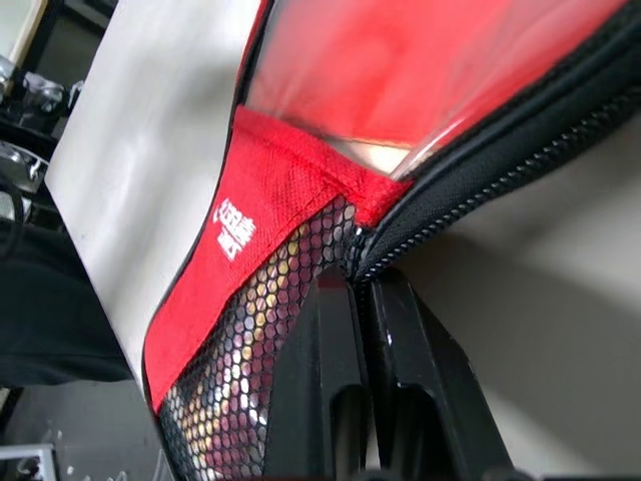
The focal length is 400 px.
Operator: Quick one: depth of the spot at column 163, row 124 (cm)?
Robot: 28.8 centimeters
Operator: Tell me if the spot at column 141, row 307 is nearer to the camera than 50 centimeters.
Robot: Yep
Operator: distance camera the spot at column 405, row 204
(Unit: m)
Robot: 0.076 meters
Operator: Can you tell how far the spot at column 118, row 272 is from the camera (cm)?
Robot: 27.5 centimeters
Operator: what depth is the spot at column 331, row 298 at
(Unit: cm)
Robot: 7.3 centimeters
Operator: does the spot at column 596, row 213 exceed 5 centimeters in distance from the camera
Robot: Yep
